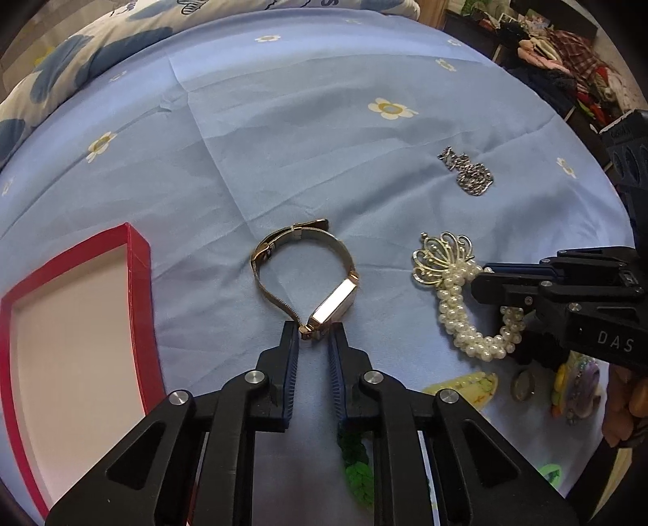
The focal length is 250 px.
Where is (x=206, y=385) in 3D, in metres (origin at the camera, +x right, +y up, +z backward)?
(-0.055, -0.062, -0.112)

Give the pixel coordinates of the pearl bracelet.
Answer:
(454, 300)

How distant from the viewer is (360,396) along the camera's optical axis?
0.236 feet

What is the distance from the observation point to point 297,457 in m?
0.098

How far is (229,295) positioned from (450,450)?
12.5 centimetres

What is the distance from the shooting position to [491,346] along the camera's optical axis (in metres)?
0.110

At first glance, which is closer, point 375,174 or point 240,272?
point 240,272

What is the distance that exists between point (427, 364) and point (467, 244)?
0.089m

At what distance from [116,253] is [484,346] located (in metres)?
0.243

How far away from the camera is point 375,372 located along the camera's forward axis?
3.09 inches

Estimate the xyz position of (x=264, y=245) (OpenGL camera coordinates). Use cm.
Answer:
(-2.8, 1.2, -14.4)

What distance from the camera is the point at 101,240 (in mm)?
121

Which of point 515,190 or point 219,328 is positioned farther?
point 515,190

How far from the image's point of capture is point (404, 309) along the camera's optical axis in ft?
0.436

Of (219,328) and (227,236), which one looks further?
(227,236)

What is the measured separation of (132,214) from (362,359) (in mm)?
183

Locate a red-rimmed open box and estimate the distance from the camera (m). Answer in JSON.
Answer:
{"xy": [140, 259], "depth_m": 0.122}

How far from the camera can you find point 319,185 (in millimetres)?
164

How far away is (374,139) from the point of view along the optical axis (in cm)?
18.9

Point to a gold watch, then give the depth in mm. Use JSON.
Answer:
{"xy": [336, 302], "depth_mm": 118}
